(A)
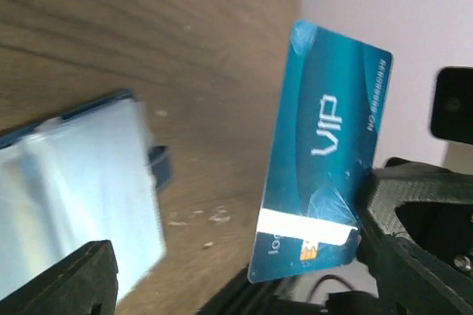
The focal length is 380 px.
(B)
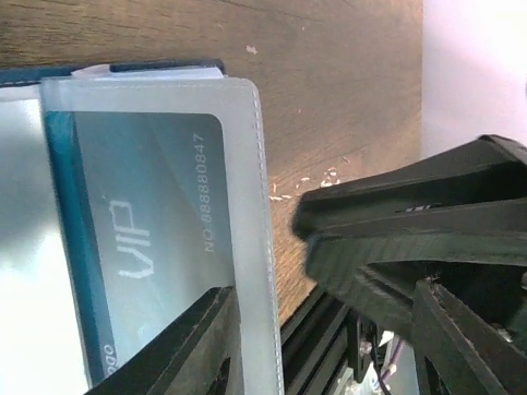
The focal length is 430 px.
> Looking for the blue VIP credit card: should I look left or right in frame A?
right
